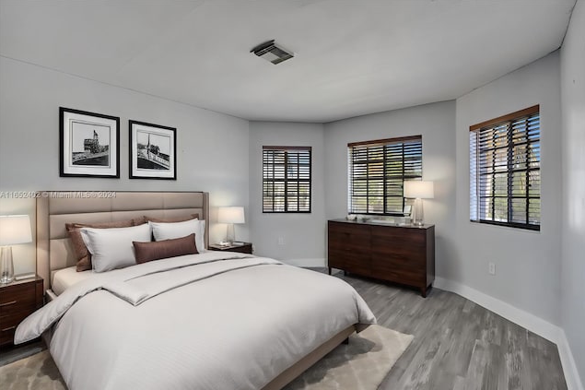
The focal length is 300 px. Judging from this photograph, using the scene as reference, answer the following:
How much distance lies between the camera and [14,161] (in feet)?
8.72

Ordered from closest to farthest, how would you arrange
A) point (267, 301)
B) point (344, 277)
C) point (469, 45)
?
point (267, 301)
point (469, 45)
point (344, 277)

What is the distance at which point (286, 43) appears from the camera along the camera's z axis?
238 centimetres

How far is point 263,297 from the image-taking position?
6.52 ft

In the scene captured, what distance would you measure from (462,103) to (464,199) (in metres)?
1.20

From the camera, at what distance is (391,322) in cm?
296

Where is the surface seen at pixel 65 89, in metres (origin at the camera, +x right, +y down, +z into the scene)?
(-2.27, -1.05, 2.96)

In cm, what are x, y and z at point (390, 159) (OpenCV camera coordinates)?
(149, -53, 450)

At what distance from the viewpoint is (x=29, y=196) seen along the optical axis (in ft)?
9.02

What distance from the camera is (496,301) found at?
317 cm

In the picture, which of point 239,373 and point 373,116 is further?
point 373,116

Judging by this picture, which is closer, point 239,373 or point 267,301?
point 239,373

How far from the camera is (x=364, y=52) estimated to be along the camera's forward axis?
253 centimetres

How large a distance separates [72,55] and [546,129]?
13.9 feet

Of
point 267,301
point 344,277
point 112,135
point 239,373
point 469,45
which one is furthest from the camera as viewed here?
point 344,277

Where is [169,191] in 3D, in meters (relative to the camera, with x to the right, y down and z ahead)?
(-1.60, -0.05, 3.85)

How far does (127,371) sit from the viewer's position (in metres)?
1.29

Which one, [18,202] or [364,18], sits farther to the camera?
[18,202]

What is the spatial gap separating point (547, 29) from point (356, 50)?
1396 millimetres

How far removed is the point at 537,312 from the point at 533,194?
3.58 ft

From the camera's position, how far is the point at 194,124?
4.14 m

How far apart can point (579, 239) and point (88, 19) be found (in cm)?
360

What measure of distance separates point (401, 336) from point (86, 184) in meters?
3.48
